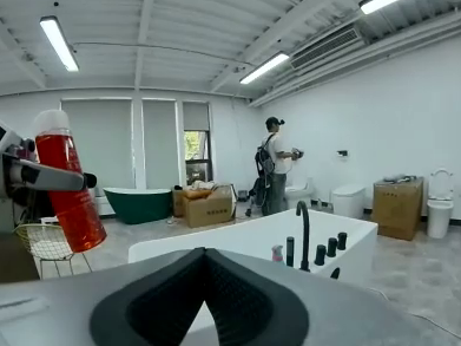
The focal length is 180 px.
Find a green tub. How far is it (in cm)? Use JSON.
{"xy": [137, 203], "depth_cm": 278.1}
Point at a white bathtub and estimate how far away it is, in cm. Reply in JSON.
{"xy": [235, 243], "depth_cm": 112.6}
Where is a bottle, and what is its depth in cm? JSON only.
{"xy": [77, 215], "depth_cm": 19.9}
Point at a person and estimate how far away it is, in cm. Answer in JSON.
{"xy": [280, 164], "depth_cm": 236.0}
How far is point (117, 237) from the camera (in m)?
2.300
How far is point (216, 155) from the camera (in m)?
4.072
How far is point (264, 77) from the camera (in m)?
3.427
